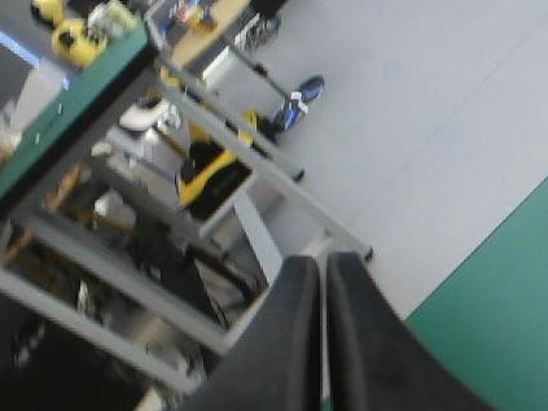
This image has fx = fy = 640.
Question: What is the depth value of the point at column 503, row 331?
[A] 207 cm [B] 111 cm [C] 32 cm [D] 60 cm
Answer: D

Question: does the point at column 547, row 379 sit closer to the lens than the point at column 66, row 196 does
[A] No [B] Yes
Answer: B

Question: How far is the point at column 518, row 136 from me, looking through this camera?
[A] 406 cm [B] 121 cm [C] 222 cm [D] 66 cm
Answer: C

